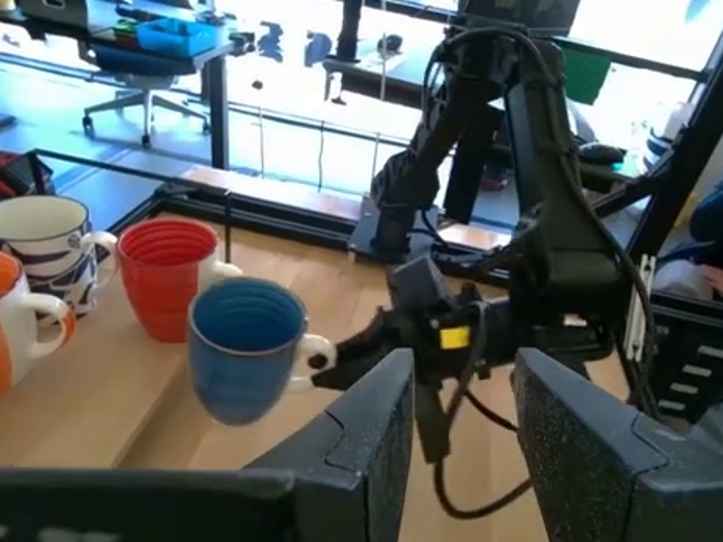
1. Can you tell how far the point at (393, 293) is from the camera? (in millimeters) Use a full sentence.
The distance between the lens and the point at (393, 293) is 432 mm.
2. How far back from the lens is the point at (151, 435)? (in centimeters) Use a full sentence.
The camera sees the point at (151, 435) at a depth of 49.0 cm.
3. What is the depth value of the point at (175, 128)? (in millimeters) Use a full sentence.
The point at (175, 128) is at a depth of 3214 mm.
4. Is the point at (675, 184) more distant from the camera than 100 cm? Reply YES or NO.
NO
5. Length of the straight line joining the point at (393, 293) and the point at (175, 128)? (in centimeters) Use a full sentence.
A straight line from the point at (393, 293) to the point at (175, 128) would be 313.8 cm long.
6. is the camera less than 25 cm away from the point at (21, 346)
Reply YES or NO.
NO
